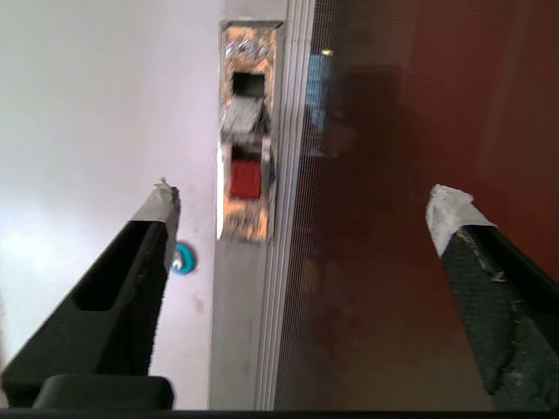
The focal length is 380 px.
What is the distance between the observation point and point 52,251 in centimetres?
64.1

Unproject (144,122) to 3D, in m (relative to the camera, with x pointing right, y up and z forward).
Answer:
(-0.189, 0.122, 0.523)

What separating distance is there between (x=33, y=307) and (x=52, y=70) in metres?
0.435

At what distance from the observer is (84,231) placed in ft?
1.989

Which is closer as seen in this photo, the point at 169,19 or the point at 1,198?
the point at 169,19

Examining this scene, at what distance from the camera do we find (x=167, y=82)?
49.7cm

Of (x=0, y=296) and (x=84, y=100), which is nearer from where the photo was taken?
(x=84, y=100)

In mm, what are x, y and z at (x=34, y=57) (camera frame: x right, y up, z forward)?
(-367, 227, 554)

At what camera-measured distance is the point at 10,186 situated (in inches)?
25.04

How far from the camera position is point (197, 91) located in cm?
48.7

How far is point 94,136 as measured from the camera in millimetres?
556

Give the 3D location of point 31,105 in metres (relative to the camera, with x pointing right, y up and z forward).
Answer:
(-0.388, 0.163, 0.578)

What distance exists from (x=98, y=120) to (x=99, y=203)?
0.420 ft

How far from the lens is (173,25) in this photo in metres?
0.471

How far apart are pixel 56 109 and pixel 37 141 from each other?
0.229 ft

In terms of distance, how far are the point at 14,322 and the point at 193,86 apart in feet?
1.979

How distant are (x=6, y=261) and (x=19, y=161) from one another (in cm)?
20.3

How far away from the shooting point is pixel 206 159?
506 mm

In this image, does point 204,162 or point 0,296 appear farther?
point 0,296

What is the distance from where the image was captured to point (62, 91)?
55.4 centimetres

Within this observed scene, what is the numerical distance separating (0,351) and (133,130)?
1.931ft
